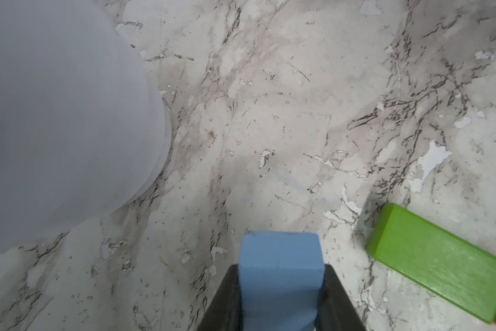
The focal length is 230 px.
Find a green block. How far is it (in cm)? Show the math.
Location: (464, 274)
Edges: (426, 287), (453, 235)
Size in the image = sqrt((453 - 426)^2 + (287 - 235)^2) = 59 px
Physical size ≈ 2.9 cm
Depth = focal length * physical size / size in the image = 230 * 2.9 / 59 = 11.3 cm
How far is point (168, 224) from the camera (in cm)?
15.0
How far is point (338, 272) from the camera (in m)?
0.136
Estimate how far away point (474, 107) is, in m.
0.148
